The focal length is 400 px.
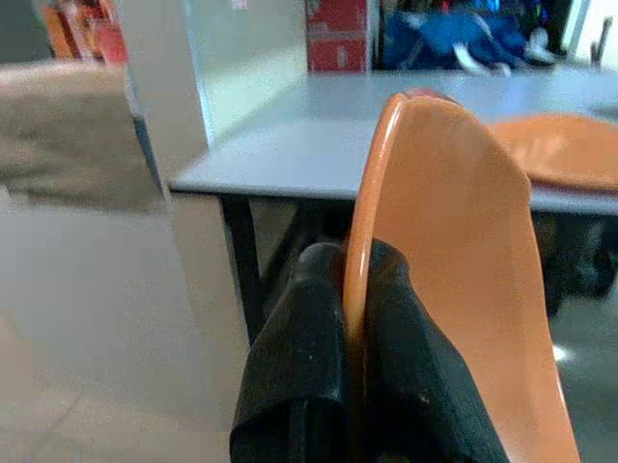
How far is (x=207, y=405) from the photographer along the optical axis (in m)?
0.896

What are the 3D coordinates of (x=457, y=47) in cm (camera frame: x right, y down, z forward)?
(35.9, -45.5, 97.5)

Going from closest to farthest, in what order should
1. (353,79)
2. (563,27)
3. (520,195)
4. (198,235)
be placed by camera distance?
(520,195)
(198,235)
(353,79)
(563,27)

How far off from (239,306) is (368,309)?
63.6 centimetres

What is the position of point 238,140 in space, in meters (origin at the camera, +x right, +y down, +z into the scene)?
(-0.103, -0.125, 0.546)

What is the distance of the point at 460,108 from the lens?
0.387 ft

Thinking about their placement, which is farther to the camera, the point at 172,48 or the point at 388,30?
the point at 388,30

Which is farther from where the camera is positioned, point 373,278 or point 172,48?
point 172,48

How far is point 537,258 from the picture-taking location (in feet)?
0.638

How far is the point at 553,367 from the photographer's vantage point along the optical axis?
194 millimetres

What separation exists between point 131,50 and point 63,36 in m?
0.668

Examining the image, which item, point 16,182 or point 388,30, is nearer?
point 16,182

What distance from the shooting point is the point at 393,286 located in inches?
2.83

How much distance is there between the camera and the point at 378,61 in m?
1.062

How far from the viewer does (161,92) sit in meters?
0.499

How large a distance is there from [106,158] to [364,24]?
0.672 m

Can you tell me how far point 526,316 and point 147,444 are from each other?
0.963 metres

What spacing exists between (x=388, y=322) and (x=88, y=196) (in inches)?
26.79

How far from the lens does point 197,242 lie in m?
0.623

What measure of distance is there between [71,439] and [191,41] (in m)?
0.948

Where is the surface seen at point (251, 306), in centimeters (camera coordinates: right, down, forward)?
(-8.8, 11.0, 57.0)

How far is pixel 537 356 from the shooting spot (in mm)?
195

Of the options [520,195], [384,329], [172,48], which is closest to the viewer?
[384,329]
